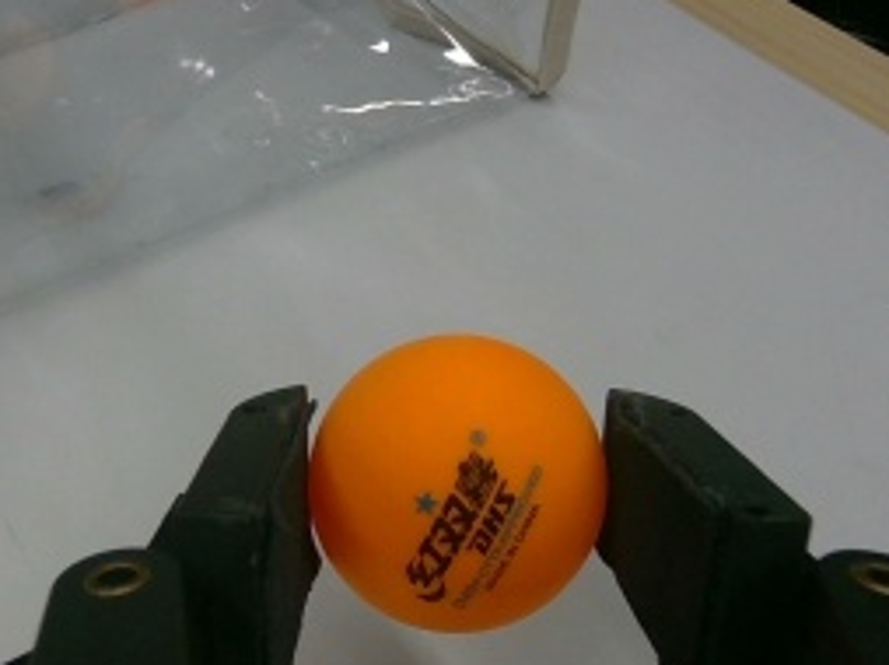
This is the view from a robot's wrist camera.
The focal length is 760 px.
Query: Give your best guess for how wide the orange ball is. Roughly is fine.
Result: About 3 centimetres.
